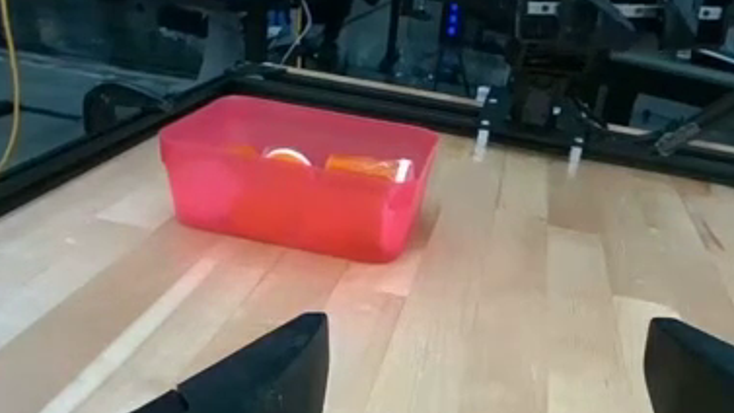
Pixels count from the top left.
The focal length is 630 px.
The image puts the point at (534, 94) at a depth of 27.1 inches.
The point at (600, 246) has a depth from the camera of 19.8 inches.
Along the camera's viewing axis, the point at (279, 8) is 84.3 inches out.
Ranking the point at (437, 260) and the point at (376, 158) by depth, the farther comes out as the point at (376, 158).
Measured from the camera, the point at (246, 373) is 3.2 inches away.
In the real scene, the point at (279, 8) and the point at (534, 94) are separated by 63.5 inches, point to point.
Between the point at (437, 260) and the point at (246, 373), the distance is 15.0 inches.
A string stretched from the point at (600, 246) to the point at (71, 14) would measure 134.2 inches.
